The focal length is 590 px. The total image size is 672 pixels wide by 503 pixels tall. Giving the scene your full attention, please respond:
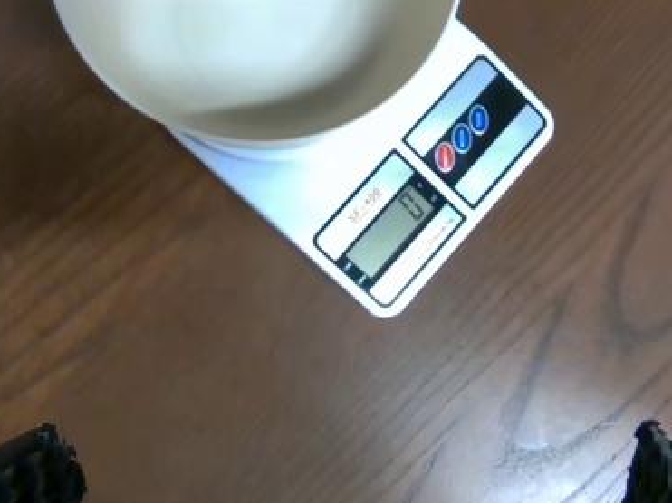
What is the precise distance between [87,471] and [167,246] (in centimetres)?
12.7

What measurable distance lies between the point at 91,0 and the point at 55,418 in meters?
0.211

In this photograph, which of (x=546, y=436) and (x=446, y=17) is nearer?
(x=446, y=17)

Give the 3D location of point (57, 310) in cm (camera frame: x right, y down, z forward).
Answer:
(-15.1, 3.2, 32.2)

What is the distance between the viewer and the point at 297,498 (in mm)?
319

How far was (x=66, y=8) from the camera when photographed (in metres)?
0.232

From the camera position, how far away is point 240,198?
331 mm

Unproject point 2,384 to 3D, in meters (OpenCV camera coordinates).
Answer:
(-0.178, 0.071, 0.317)

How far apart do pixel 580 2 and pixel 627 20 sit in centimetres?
3.1

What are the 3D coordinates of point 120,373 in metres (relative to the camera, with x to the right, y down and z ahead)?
(-0.116, 0.066, 0.320)

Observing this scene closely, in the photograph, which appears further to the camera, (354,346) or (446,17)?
(354,346)

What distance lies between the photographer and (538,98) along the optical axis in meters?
0.345

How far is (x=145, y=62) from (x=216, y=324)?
13.9cm

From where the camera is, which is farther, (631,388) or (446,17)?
(631,388)

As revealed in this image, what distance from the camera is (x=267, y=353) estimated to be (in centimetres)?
32.5

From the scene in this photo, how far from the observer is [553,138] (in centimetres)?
34.3

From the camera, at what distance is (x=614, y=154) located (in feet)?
1.128

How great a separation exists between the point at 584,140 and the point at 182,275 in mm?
245

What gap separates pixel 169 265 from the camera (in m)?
0.326

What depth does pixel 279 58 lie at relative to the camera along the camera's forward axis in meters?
0.297

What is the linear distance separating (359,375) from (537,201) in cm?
14.3
